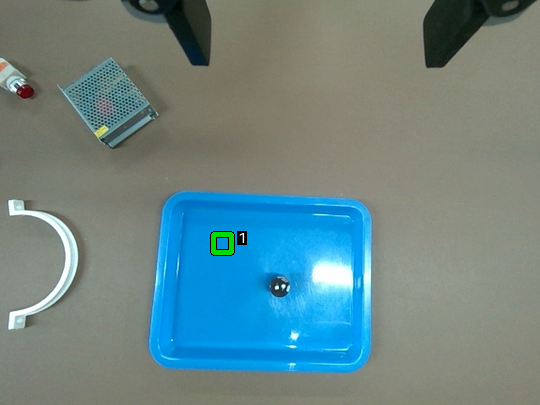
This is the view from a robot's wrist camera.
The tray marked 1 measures 13.1 inches across.
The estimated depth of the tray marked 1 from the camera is 23.5 inches.
